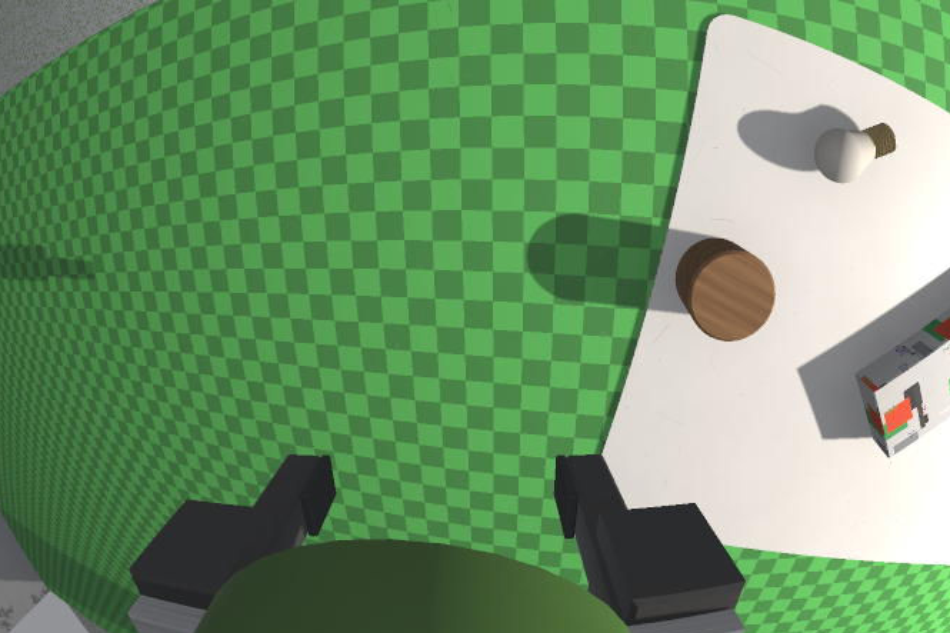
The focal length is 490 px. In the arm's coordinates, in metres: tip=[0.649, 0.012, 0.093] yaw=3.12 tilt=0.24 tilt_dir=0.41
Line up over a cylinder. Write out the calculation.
Cylinder: pixel (725, 289)
Where the gripper would land: (523, 299)
Offset right in the picture ≈ 0.101 m
Offset up in the picture ≈ 0.024 m
Picture right, in the arm's axes = (cos(yaw), sin(yaw)) = (cos(3.12), sin(3.12)) = (-1.000, 0.022)
Picture up, in the arm's axes = (-sin(yaw), cos(yaw)) = (-0.022, -1.000)
Move = offset right × picture right + offset up × picture up = 0.101 × (-1.000, 0.022) + 0.024 × (-0.022, -1.000) = (-0.102, -0.022) m
Goal = tip + move = (0.649, 0.012) + (-0.102, -0.022) = (0.547, -0.010) m
Distance to move = √((-0.102)² + (-0.022)²) = 0.104 m
Lined up before the move (within 0.02 m)? 0.104 ≥ 0.02, so no
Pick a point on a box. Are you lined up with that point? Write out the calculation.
Box: pixel (946, 363)
Where the gripper would land: (523, 299)
Offset right in the picture ≈ 0.266 m
Offset up in the picture ≈ -0.009 m
Picture right, in the arm's axes = (cos(yaw), sin(yaw)) = (cos(3.12), sin(3.12)) = (-1.000, 0.022)
Picture up, in the arm's axes = (-sin(yaw), cos(yaw)) = (-0.022, -1.000)
Move = offset right × picture right + offset up × picture up = 0.266 × (-1.000, 0.022) + (-0.009) × (-0.022, -1.000) = (-0.266, 0.015) m
Goal = tip + move = (0.649, 0.012) + (-0.266, 0.015) = (0.383, 0.027) m
Distance to move = √((-0.266)² + 0.015²) = 0.266 m
Lined up (within 0.02 m)? 0.266 ≥ 0.02, so no
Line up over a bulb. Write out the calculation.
Bulb: pixel (852, 150)
Where the gripper would land: (523, 299)
Offset right in the picture ≈ 0.167 m
Offset up in the picture ≈ 0.099 m
Picture right, in the arm's axes = (cos(yaw), sin(yaw)) = (cos(3.12), sin(3.12)) = (-1.000, 0.022)
Picture up, in the arm's axes = (-sin(yaw), cos(yaw)) = (-0.022, -1.000)
Move = offset right × picture right + offset up × picture up = 0.167 × (-1.000, 0.022) + 0.099 × (-0.022, -1.000) = (-0.169, -0.095) m
Goal = tip + move = (0.649, 0.012) + (-0.169, -0.095) = (0.480, -0.083) m
Distance to move = √((-0.169)² + (-0.095)²) = 0.194 m
Lined up before the move (within 0.02 m)? 0.194 ≥ 0.02, so no
